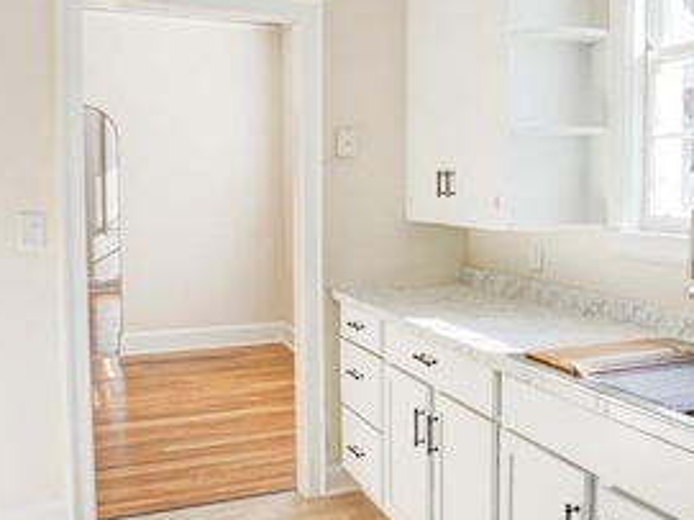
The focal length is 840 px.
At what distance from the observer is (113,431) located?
475cm

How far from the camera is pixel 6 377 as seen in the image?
11.0 feet

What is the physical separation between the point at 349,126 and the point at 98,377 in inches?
127

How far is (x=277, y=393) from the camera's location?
17.8ft

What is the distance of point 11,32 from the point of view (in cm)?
322

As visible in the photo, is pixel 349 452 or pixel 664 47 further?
pixel 349 452

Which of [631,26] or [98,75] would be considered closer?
[631,26]

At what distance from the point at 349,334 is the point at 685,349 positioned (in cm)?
161

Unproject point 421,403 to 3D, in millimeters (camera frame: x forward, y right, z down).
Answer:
(2741, 249, 463)

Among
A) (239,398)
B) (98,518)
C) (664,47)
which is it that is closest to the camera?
(664,47)

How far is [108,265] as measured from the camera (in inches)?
301

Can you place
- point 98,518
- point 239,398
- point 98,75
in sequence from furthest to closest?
1. point 98,75
2. point 239,398
3. point 98,518

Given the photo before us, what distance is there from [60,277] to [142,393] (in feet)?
7.83

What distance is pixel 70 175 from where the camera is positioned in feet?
10.8

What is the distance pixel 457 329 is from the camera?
8.62 feet

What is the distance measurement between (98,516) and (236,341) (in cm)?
335

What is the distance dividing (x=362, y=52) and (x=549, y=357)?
1.93 meters

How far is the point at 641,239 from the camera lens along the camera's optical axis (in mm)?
2522

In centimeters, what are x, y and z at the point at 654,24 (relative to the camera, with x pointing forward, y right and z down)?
(254, 98, -76)

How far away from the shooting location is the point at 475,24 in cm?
295

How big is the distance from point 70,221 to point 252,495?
1.34 m

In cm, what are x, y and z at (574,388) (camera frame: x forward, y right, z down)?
(186, 52, 29)

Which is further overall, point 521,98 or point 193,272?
point 193,272
